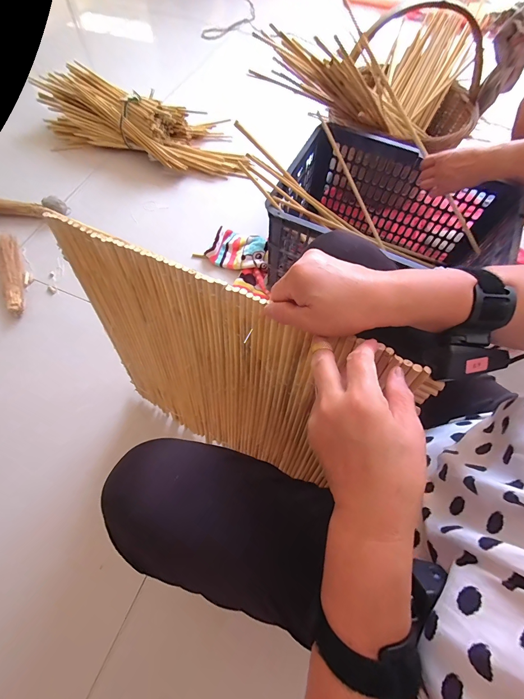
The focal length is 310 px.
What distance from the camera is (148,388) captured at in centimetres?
67.0

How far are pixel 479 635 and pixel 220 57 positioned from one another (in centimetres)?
190.8

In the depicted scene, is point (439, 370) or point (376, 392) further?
point (439, 370)

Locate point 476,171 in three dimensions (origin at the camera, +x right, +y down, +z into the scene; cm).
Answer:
(39.6, -32.8, 57.6)

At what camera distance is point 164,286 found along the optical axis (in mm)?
374

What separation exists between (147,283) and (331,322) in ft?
0.790

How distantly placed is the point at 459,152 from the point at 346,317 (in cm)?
54.9

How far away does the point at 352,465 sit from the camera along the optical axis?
20.6cm

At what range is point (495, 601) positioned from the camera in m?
0.183

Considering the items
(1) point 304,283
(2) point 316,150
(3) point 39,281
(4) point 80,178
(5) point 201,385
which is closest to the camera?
(1) point 304,283

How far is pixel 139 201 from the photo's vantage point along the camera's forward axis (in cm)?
99.1

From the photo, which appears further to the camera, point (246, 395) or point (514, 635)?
point (246, 395)

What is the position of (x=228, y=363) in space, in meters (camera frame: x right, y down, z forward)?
(-0.046, 0.019, 0.424)

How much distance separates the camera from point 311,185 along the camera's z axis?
0.865 m

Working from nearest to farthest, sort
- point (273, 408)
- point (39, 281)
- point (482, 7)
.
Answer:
point (273, 408) < point (39, 281) < point (482, 7)

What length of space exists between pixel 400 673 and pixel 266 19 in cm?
206.3

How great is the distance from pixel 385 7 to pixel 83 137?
1.450 m

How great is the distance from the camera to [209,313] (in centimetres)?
36.7

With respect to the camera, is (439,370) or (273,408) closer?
(439,370)

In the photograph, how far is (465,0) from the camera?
1.149 m

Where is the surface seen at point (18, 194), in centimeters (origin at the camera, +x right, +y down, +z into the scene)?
(-82.9, -52.7, 106.4)

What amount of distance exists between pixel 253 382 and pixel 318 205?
0.468m

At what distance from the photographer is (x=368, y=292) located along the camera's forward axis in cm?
25.1
